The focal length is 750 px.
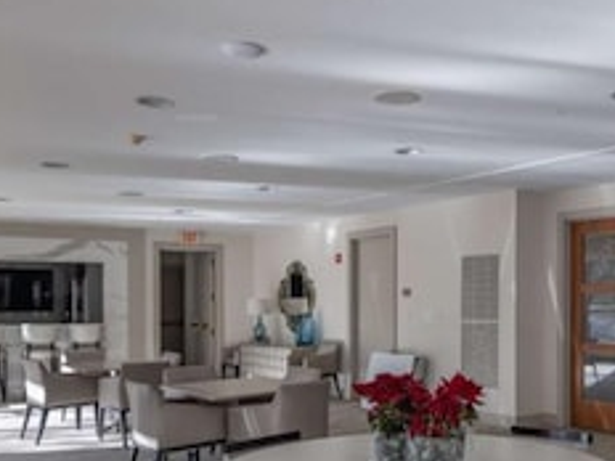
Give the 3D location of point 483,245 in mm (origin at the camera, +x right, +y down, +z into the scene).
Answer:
(1941, 161, 7923)

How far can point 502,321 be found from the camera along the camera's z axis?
300 inches

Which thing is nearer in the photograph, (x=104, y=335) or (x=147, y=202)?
(x=147, y=202)

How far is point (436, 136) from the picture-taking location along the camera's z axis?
5.28 metres

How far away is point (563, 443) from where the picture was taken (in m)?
2.99

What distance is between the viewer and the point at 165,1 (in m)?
3.15

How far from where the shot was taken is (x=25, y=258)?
11516 mm

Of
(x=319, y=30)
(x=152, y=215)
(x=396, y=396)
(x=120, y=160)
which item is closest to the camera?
(x=396, y=396)

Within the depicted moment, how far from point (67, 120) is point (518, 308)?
4.49m

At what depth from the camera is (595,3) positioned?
9.46ft

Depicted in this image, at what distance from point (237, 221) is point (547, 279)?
5.04 meters

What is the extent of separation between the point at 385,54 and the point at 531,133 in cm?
186

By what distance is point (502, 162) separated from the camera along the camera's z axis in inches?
244

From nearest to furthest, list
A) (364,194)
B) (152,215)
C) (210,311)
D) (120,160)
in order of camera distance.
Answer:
(120,160) < (364,194) < (152,215) < (210,311)

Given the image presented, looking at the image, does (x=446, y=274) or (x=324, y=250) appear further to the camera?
(x=324, y=250)

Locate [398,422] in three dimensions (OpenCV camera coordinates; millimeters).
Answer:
(315, 645, 2447)

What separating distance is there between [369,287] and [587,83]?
644cm

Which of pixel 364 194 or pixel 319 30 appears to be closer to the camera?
pixel 319 30

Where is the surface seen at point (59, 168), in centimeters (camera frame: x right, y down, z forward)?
(-203, -50, 703)

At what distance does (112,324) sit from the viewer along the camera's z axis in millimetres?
11734

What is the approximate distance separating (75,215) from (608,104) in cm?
823

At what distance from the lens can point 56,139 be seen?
577 cm

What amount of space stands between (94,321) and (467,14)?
962 cm
